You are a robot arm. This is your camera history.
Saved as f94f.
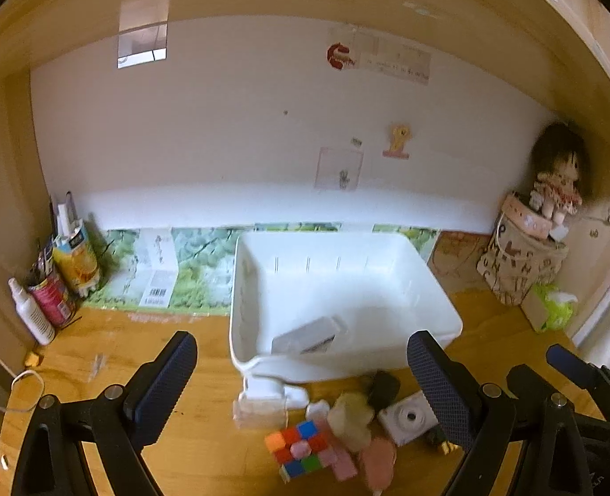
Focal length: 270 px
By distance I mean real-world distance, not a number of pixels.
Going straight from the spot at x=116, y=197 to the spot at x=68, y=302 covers 8.5 in.
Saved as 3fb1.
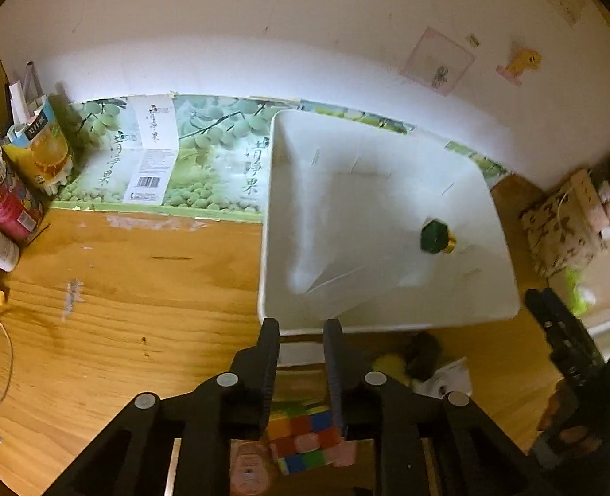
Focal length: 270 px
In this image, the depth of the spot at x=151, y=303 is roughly 10.0 in.
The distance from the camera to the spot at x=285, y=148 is 13.4 in.
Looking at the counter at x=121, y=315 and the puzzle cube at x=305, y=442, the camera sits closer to the puzzle cube.
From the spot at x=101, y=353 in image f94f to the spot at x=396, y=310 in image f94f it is 20.0 in.
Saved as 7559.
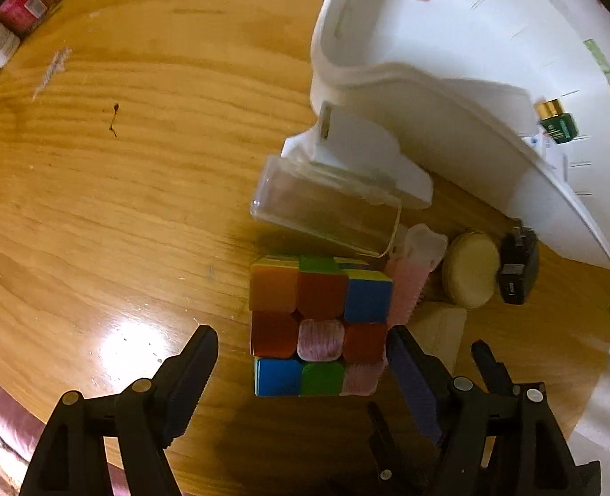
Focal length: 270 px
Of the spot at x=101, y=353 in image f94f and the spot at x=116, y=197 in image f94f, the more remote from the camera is the spot at x=116, y=197 in image f94f.
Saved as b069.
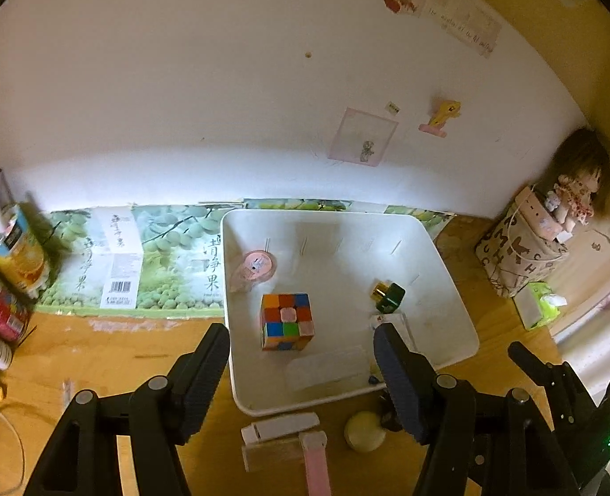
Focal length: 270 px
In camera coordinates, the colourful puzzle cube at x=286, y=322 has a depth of 11.7 in.
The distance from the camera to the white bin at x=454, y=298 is 13.6 in.
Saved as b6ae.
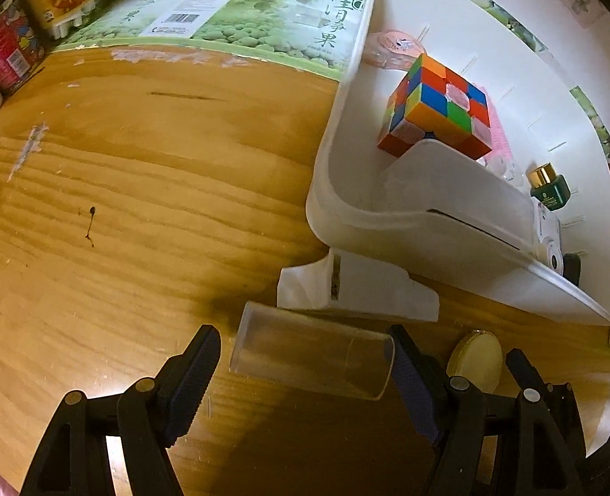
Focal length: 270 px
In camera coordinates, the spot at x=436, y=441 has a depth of 2.2 in.
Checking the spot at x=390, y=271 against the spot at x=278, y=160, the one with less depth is the spot at x=390, y=271.
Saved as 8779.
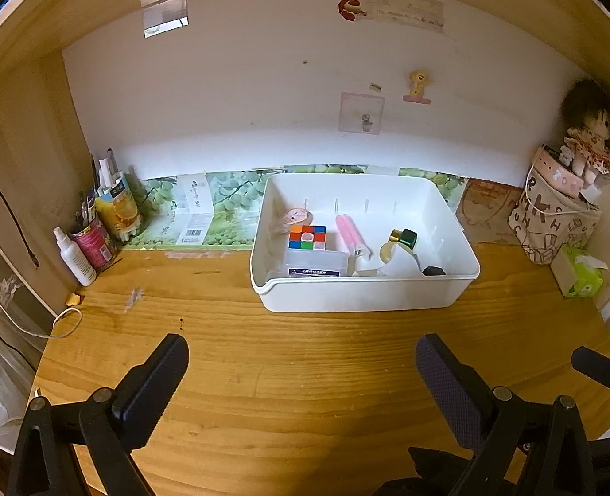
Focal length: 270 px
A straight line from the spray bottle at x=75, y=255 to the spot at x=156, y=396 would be 18.8 in long.
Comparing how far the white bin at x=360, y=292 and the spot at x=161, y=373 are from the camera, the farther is the white bin at x=360, y=292.
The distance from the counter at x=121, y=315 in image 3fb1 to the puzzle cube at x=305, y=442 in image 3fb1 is 8.9 in.
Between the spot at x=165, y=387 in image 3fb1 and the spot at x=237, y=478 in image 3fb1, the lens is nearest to the spot at x=237, y=478 in image 3fb1.
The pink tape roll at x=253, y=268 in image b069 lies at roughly 14.8 in from the camera.
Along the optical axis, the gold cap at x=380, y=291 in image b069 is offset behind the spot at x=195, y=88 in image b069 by 6.7 in.
